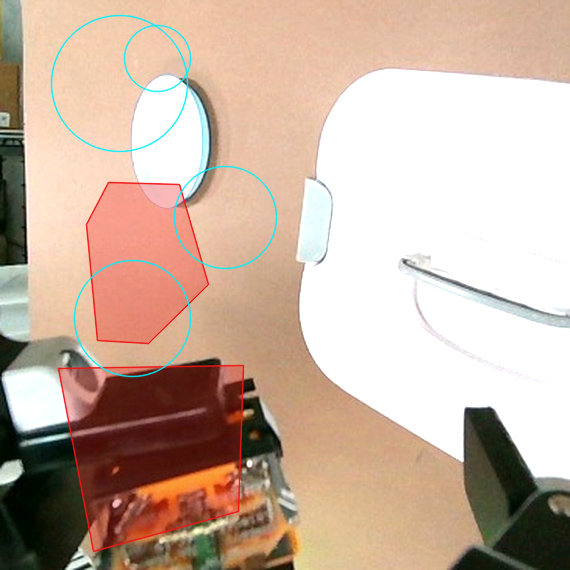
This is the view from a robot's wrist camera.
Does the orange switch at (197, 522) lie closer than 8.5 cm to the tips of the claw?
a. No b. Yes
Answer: b
